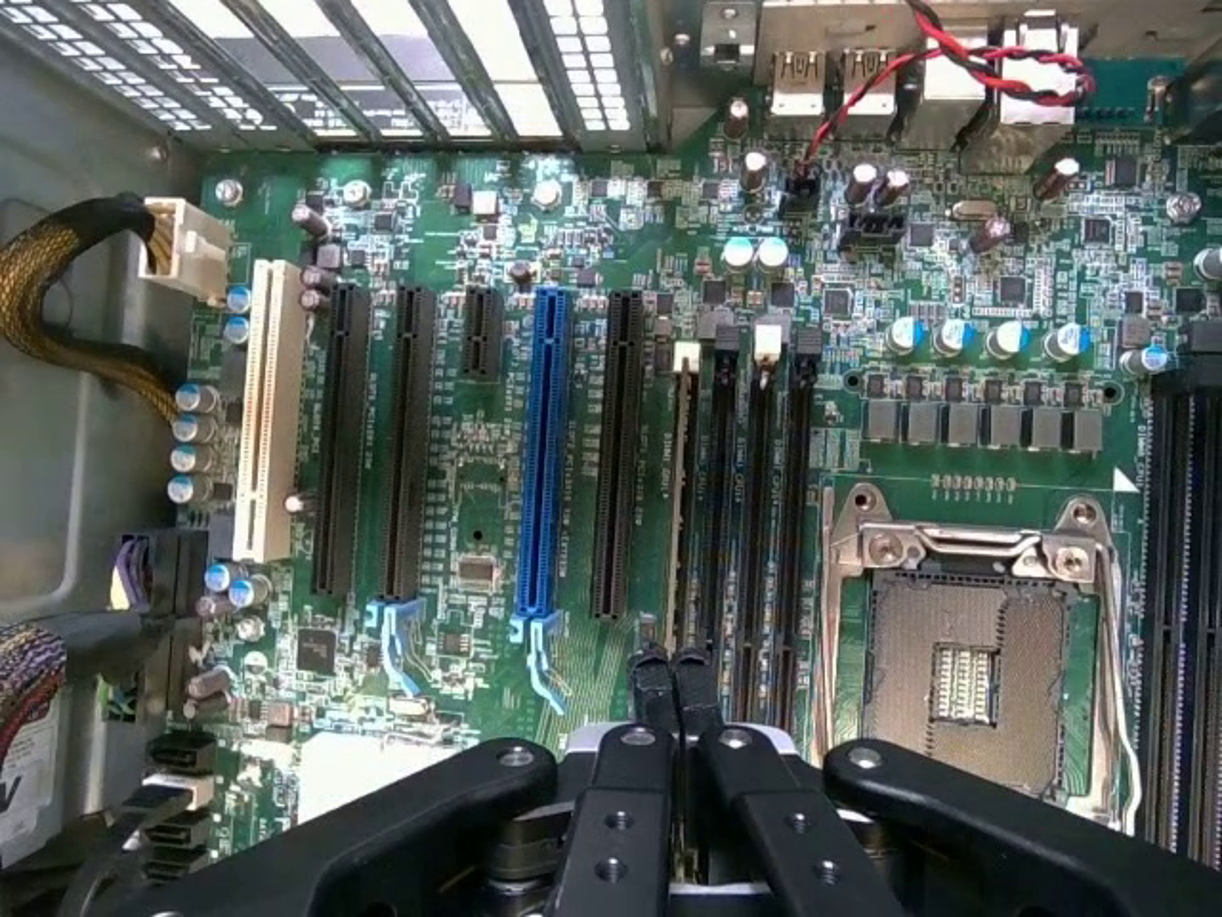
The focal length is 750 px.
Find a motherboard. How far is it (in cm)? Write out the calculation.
Position in the image: (459, 535)
Opposite edges: (173, 480), (1151, 453)
Size in the image = √((1151 − 173)² + (480 − 453)²) = 978 px
Real size ≈ 27.0 cm
Depth = focal length × real size / size in the image = 750 × 27.0 / 978 = 20.7 cm
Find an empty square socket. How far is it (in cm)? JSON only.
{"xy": [965, 679], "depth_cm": 19.7}
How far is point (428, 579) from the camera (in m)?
0.22
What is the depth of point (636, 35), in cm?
16.1
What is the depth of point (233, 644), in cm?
22.5
